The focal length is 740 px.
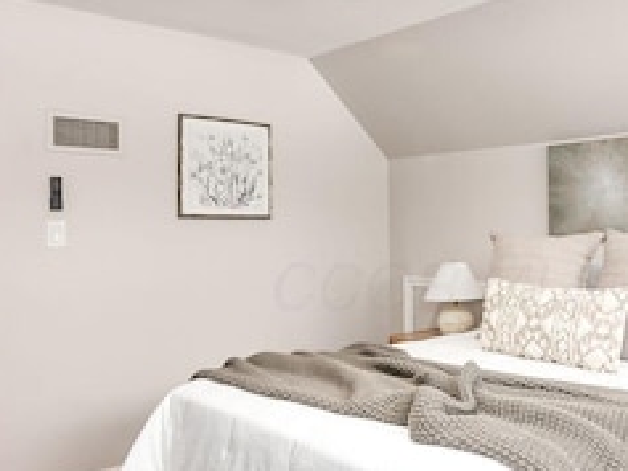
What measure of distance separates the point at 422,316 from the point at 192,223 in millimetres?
1547

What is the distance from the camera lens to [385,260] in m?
4.96

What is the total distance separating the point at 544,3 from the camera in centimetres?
311

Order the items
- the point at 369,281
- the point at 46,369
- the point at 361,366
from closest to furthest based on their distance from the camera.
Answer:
1. the point at 361,366
2. the point at 46,369
3. the point at 369,281

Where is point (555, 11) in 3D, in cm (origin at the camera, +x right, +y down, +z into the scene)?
(105, -96, 312)

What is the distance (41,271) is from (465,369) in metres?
2.17

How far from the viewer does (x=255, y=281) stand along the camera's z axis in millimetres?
4340

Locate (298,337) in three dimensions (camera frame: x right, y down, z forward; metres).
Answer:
(-0.07, 0.63, 4.53)

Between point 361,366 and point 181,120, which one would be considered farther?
point 181,120

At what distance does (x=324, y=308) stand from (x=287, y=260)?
0.42 meters

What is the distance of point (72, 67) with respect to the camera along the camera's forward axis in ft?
12.3

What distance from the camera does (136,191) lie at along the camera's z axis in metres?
3.92

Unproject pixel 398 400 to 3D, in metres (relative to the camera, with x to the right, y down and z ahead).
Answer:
(0.25, 0.48, 2.08)

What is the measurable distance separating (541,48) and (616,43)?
37 cm

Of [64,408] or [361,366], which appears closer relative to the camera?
[361,366]

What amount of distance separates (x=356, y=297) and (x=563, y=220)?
1.54m

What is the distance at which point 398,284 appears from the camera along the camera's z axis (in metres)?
4.92

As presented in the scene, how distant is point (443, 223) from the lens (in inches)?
180

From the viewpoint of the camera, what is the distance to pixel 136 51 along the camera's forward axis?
3926 mm

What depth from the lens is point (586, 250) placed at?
3.16 metres

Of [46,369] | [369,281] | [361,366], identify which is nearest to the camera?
[361,366]

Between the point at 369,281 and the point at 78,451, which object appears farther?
the point at 369,281

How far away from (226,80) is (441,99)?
117 centimetres
